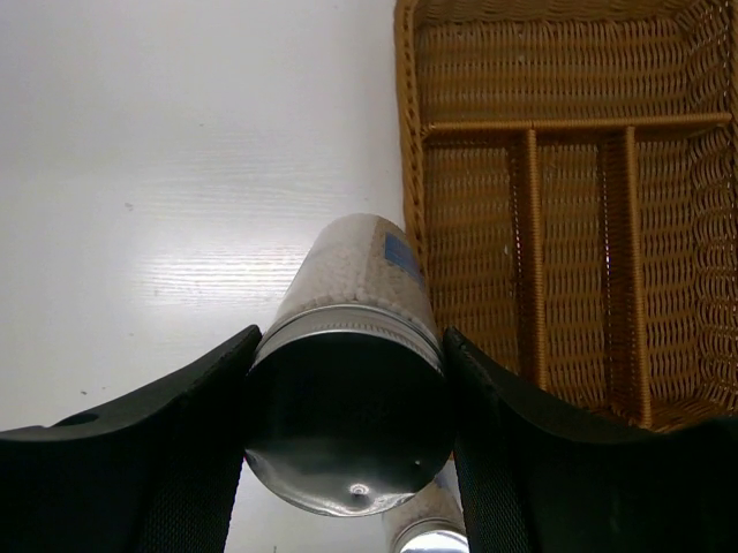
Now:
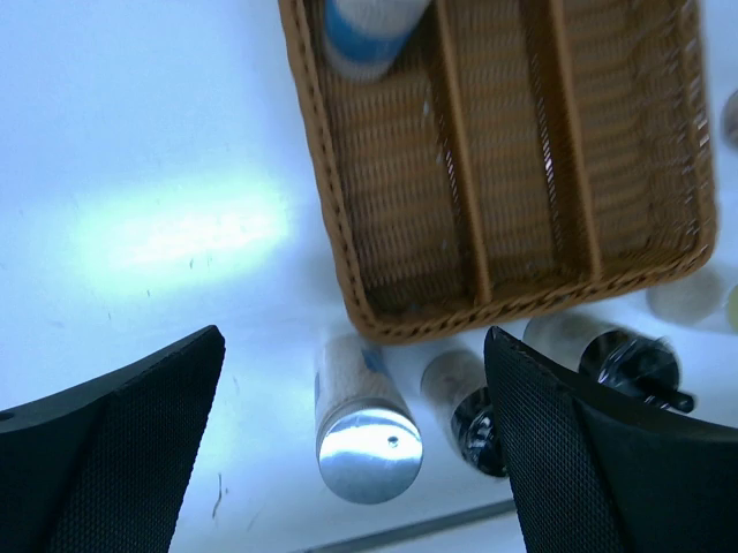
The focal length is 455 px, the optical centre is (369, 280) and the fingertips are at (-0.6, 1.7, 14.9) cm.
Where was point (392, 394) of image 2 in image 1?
[455, 515]
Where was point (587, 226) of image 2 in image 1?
[640, 368]
